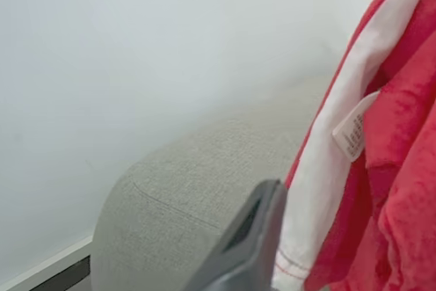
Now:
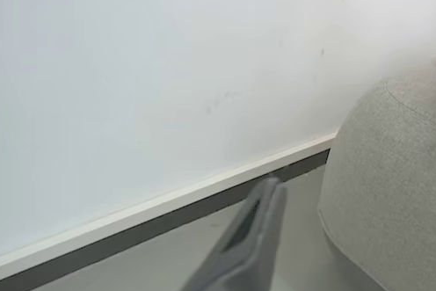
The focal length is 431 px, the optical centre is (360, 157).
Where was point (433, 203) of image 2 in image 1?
out of view
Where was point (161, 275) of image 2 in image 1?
out of view
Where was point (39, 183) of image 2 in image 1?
out of view
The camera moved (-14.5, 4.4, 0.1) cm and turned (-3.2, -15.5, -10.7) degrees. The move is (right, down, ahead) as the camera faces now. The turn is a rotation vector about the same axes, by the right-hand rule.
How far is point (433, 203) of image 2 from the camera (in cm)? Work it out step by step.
Match in image 1: out of view, so can't triangulate
Depth ≈ 44.9 cm
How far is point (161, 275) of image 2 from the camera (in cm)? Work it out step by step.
Match in image 1: out of view, so can't triangulate
Depth ≈ 61.0 cm
